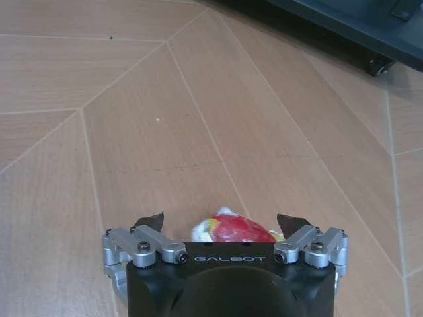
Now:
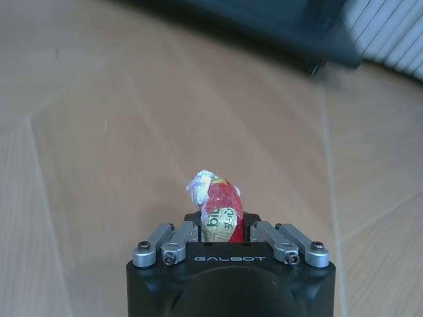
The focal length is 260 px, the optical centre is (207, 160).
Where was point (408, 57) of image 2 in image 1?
out of view
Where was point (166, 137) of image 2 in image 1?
[220, 137]
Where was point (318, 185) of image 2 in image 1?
[382, 207]
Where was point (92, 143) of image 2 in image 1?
[144, 139]
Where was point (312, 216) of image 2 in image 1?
[375, 243]
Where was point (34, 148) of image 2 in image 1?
[86, 140]
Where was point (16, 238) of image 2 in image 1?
[68, 239]
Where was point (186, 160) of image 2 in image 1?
[240, 165]
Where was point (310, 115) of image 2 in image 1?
[373, 123]
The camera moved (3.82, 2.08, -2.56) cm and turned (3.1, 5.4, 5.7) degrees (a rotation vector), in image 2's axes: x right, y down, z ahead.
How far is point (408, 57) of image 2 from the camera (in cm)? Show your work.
Same point in image 1: out of view, so can't triangulate
Estimated depth ≈ 72.8 cm
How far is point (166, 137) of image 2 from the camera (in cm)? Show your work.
Same point in image 1: (220, 137)
Lens distortion: small
Without the rotation = (220, 137) rotated by (-3.1, -5.4, -5.7) degrees = (194, 151)
Disparity in x = 194 - 166 = 28 px
Pixels from centre = 194 - 207 = -13 px
Depth = (focal length * move right - pixels from centre * move ahead) / disparity = (260 * 3.82 - (-13) * (-2.56)) / 28 = (993.2 - 33.28) / 28 = 959.92 / 28 = 34.3 cm
